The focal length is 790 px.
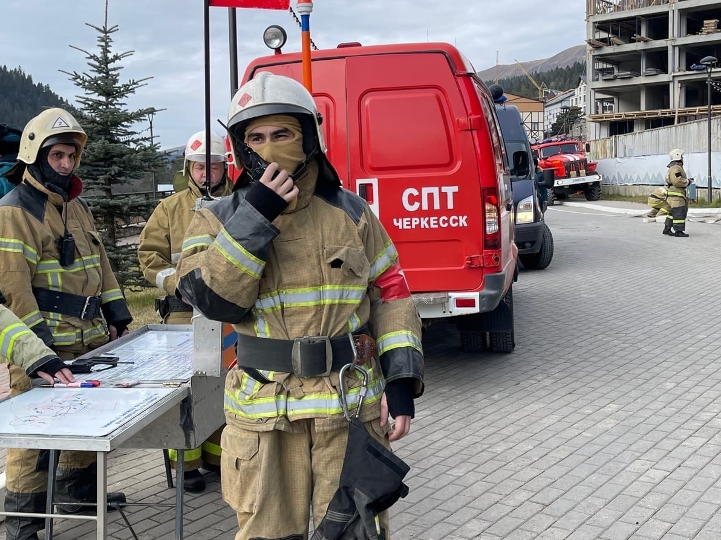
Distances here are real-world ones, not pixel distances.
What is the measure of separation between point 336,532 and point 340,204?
3.27ft

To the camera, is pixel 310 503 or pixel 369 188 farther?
pixel 369 188

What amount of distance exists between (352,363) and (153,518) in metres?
2.28

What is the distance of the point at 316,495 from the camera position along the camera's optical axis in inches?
97.1

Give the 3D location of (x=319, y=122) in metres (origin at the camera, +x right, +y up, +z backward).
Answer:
(-0.13, 0.46, -2.45)

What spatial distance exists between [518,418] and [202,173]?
2.87m

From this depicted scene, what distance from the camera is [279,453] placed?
8.01ft

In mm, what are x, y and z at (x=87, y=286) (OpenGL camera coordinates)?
(-1390, -85, -3931)

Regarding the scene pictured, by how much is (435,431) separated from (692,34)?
6754 cm

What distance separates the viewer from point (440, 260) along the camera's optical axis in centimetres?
630

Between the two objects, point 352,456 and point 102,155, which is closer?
point 352,456

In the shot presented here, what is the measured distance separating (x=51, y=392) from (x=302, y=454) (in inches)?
48.9

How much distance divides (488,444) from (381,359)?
2.94 meters

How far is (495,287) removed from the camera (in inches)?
248

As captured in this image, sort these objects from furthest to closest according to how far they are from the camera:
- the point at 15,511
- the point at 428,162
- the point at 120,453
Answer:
1. the point at 428,162
2. the point at 120,453
3. the point at 15,511

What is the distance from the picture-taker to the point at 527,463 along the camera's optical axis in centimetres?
493

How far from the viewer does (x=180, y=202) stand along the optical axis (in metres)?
4.82

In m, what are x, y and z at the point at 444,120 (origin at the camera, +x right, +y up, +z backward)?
(0.66, 1.17, -6.13)

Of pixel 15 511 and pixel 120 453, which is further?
pixel 120 453

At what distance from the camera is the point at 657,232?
65.7 feet

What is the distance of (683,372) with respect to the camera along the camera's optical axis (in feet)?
22.9

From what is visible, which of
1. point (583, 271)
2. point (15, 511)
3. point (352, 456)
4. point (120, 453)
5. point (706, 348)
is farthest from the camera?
point (583, 271)

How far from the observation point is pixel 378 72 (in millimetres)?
6163
